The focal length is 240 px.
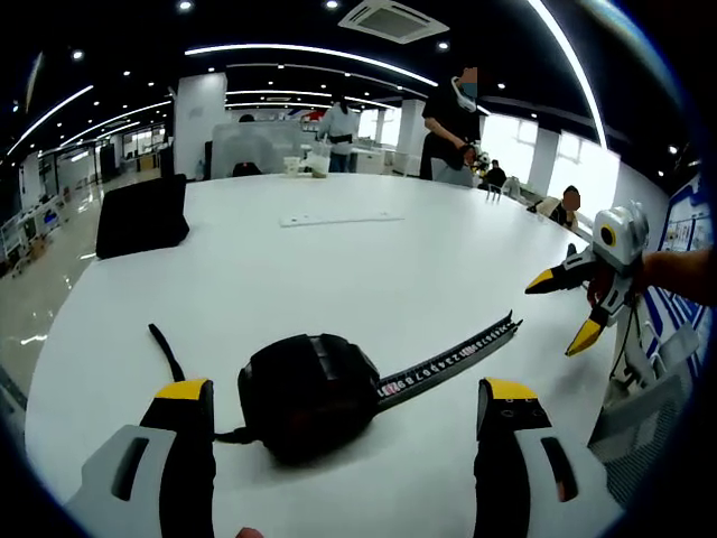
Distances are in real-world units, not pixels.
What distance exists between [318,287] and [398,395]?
174 millimetres

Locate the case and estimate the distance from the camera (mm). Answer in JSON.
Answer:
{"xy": [315, 392], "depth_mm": 102}

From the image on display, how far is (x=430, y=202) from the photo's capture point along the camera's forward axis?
811 millimetres

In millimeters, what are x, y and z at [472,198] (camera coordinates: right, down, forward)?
(611, -379, 1061)

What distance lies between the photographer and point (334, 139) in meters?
2.524

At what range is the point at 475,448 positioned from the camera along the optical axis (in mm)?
140

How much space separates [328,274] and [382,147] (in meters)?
6.379

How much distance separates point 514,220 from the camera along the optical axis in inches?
34.74

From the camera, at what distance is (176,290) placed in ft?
0.846

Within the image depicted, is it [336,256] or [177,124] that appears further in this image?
[177,124]

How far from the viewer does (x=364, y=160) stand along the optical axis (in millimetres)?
3367

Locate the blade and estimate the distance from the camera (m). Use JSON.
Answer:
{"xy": [449, 362], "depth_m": 0.210}

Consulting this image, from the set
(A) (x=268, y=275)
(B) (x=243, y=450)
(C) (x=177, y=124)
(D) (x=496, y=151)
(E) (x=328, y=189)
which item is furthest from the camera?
(D) (x=496, y=151)

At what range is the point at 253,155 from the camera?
3.131 ft

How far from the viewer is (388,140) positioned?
570.9 centimetres

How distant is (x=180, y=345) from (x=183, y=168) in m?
5.124

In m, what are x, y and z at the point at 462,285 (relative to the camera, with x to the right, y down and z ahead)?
(0.175, 0.020, 0.351)

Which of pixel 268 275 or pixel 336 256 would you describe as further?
pixel 336 256

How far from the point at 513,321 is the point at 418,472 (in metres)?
0.258
